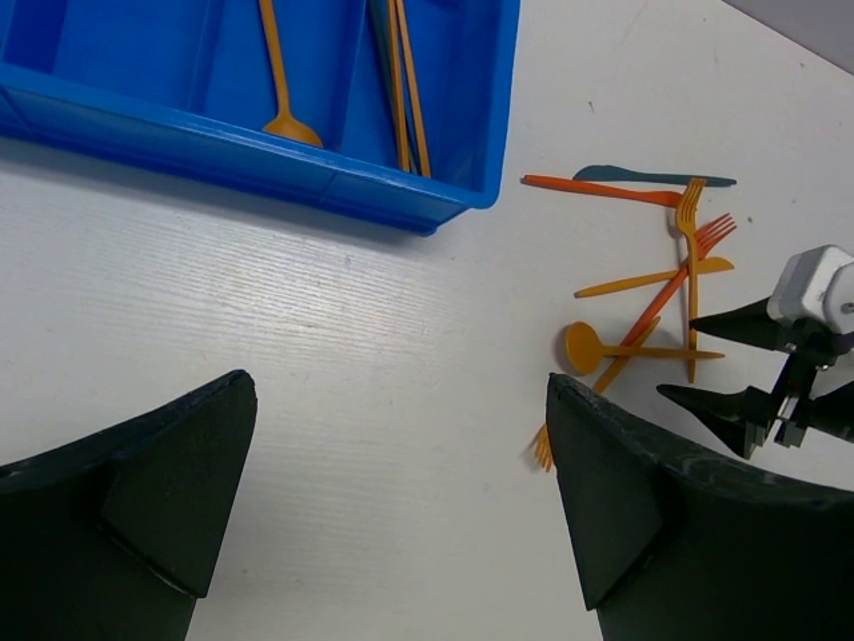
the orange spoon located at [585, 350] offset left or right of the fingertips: Right: 14 centimetres.
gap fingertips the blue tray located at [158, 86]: 28 centimetres.
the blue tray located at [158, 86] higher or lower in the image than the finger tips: Higher.
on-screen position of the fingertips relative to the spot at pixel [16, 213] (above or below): Below.
